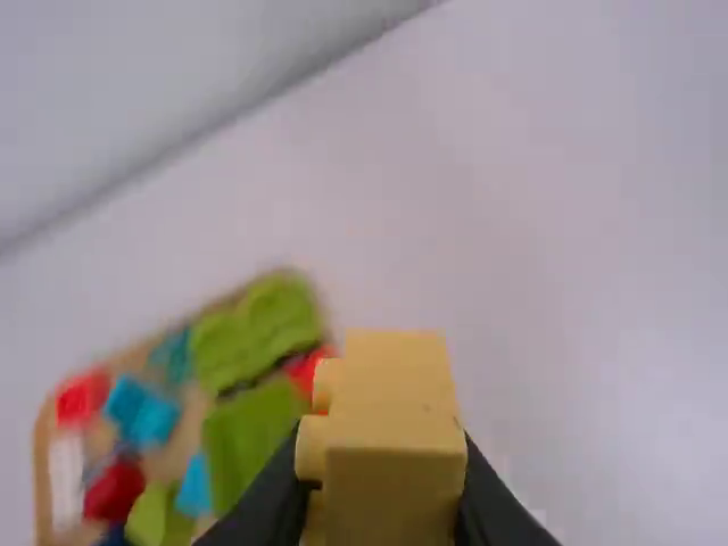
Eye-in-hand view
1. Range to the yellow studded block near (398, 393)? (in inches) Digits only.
3
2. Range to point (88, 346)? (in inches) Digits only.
15
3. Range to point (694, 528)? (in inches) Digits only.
9
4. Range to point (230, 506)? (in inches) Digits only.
10
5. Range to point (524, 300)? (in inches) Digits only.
11
